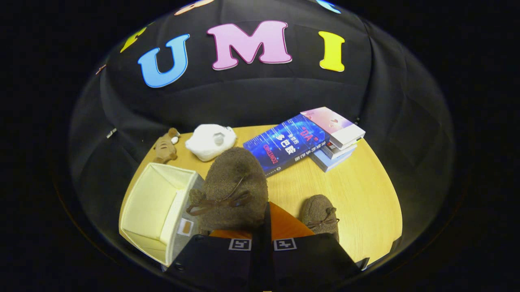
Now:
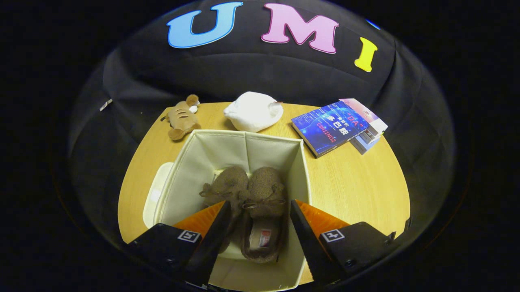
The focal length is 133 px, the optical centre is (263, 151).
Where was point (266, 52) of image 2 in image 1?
[222, 80]
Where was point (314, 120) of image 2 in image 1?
[262, 142]
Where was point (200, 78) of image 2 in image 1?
[177, 112]
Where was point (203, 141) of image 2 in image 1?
[157, 170]
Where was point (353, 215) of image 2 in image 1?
hidden
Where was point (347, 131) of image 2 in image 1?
[294, 149]
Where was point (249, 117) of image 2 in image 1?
[198, 147]
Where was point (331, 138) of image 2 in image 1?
[274, 159]
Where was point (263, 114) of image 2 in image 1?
[210, 144]
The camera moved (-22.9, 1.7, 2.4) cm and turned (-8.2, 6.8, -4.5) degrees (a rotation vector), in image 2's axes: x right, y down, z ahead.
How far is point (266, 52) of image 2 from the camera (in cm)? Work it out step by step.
Match in image 1: (222, 80)
Lens distortion: too large to triangulate
Depth by eye ≈ 40.4 cm
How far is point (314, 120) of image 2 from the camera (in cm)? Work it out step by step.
Match in image 1: (262, 142)
Lens distortion: too large to triangulate
Depth by eye ≈ 42.7 cm
